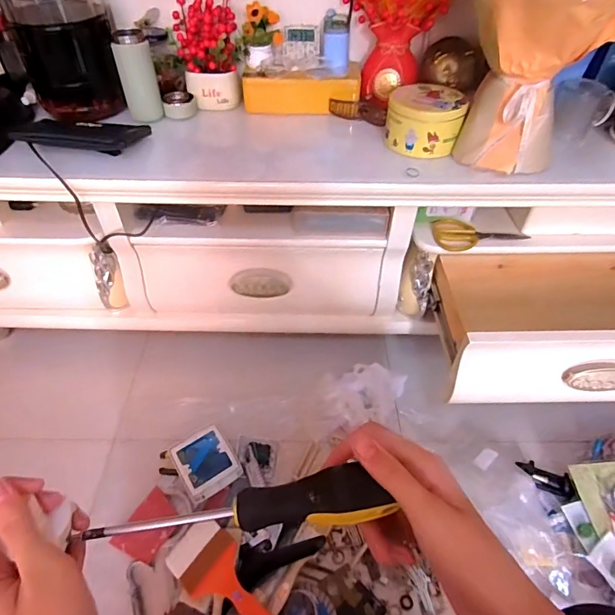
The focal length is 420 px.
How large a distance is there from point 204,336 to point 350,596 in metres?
0.602

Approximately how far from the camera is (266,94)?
0.836m

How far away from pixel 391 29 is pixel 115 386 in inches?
36.52

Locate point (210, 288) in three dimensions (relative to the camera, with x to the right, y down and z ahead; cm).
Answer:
(-21.2, -4.1, 91.6)

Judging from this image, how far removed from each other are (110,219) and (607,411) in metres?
1.116

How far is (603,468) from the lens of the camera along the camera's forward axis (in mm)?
794

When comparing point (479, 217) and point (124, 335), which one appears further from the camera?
point (124, 335)

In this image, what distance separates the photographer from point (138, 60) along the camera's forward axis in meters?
0.756

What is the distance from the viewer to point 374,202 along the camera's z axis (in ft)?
2.535

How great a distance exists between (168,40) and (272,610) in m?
1.021

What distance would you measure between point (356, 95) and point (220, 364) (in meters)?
0.643

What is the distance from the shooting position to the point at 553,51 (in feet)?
1.917

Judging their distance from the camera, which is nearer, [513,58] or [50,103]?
[513,58]

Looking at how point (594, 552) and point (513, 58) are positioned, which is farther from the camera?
point (594, 552)

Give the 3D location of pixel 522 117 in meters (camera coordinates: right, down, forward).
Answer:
(0.329, -0.291, 0.653)

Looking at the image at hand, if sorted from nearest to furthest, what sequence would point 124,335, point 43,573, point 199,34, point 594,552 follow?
point 43,573 < point 594,552 < point 199,34 < point 124,335

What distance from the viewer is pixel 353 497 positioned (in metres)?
0.251

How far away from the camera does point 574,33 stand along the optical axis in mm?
548

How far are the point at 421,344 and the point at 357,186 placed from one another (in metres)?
0.466

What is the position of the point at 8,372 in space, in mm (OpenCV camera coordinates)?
(-706, 152, 982)

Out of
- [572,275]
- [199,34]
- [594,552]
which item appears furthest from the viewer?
[572,275]

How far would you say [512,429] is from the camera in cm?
90.6

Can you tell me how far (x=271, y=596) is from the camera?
646mm
